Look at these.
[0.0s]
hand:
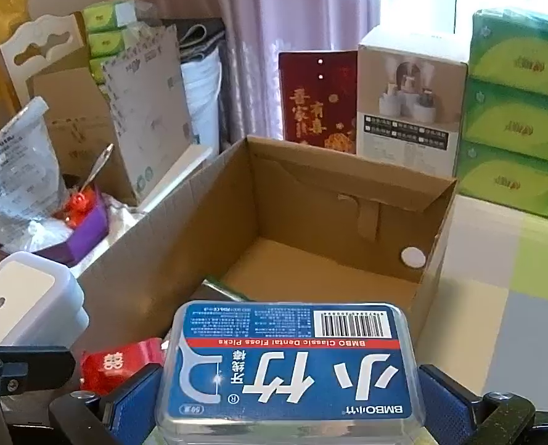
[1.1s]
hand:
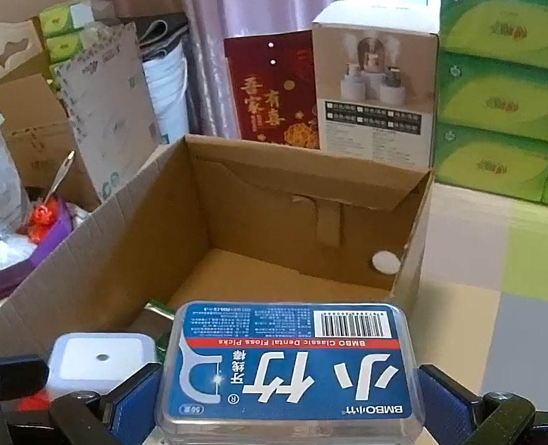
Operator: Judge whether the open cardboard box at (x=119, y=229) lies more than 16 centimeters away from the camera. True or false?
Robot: True.
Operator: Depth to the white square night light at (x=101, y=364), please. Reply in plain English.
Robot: 24.4 centimeters, roughly.
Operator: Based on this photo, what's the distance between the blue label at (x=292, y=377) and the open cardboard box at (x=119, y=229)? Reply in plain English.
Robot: Around 24.9 centimeters.
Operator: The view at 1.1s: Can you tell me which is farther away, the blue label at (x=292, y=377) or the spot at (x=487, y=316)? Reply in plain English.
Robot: That's the spot at (x=487, y=316).
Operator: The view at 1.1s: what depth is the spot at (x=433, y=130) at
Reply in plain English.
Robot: About 46.5 centimeters from the camera.
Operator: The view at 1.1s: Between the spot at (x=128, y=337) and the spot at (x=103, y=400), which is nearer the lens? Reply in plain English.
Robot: The spot at (x=103, y=400) is closer to the camera.
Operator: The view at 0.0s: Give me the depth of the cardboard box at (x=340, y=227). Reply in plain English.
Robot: Its depth is about 44.9 centimeters.
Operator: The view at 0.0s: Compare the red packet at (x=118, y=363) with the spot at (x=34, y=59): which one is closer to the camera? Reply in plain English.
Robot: The red packet at (x=118, y=363).
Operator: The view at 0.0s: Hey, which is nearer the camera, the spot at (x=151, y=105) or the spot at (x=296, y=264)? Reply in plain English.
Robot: The spot at (x=296, y=264) is nearer.
